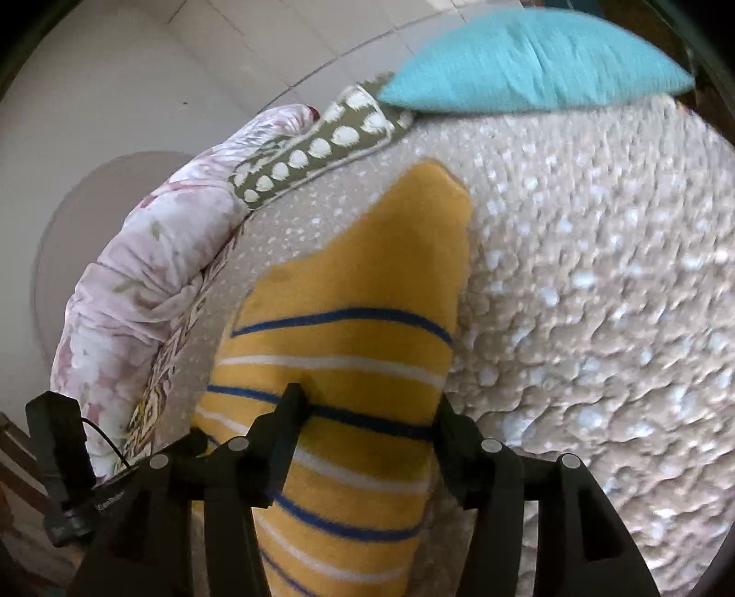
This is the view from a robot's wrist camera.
Operator: Judge whether the surface at (473, 154) lies more than 10 centimetres away from the camera.
Robot: yes
Operator: Could you estimate how far the surface at (315, 228) is from the camera?
Robot: 36.4 centimetres
Operator: Checking: how far is the surface at (560, 187) from my camera right now?
Robot: 17.4 centimetres
Operator: Is the surface at (408, 114) more than 20 centimetres from where the picture was taken?
Robot: yes
Operator: In three-dimensional space, how far apart are the surface at (216, 254) and the surface at (340, 154)?
Robot: 39.6 centimetres
Operator: Looking from the camera, how much further away is the surface at (340, 154) than the surface at (281, 368)?
Robot: 26.7 centimetres
Operator: Please give distance of the surface at (473, 154) from the surface at (315, 228).
Robot: 22.2 centimetres
Operator: What distance separates the surface at (216, 254) from the camera?
Robot: 61.0 centimetres
